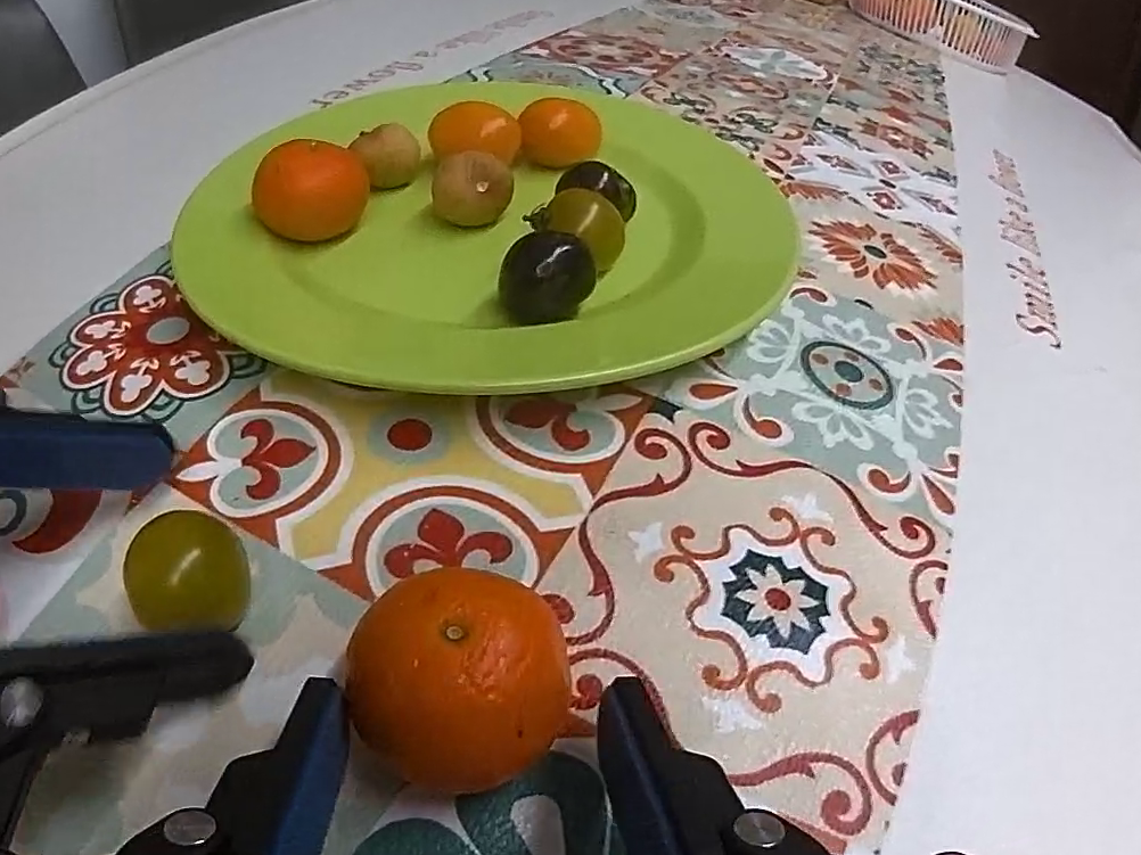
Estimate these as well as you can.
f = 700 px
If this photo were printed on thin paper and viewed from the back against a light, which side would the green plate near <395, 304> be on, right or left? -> right
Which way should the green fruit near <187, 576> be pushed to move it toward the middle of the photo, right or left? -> right
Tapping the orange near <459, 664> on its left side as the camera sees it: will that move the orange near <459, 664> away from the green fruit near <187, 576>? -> yes
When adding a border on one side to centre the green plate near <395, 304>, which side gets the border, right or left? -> left
